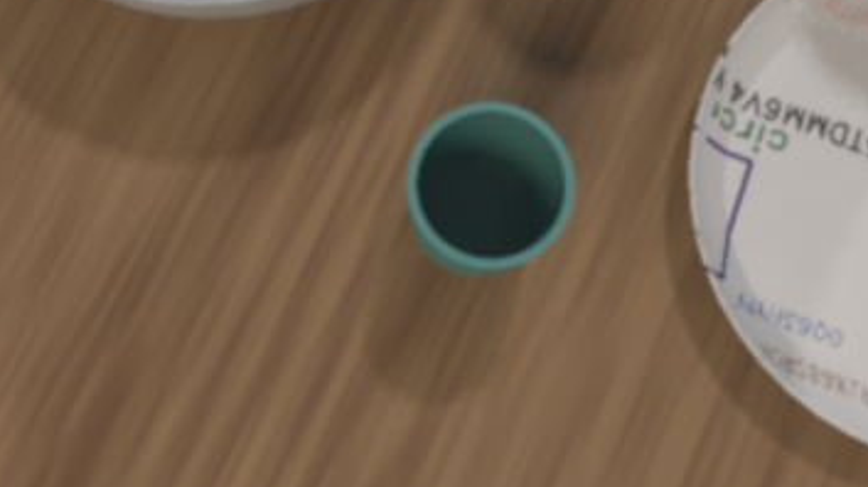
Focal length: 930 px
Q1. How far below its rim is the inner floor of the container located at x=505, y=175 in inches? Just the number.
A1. 2.1

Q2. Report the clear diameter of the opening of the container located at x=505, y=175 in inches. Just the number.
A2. 1.4

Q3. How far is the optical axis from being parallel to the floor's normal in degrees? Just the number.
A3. 5

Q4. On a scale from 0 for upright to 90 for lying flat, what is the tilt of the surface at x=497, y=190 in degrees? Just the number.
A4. 90

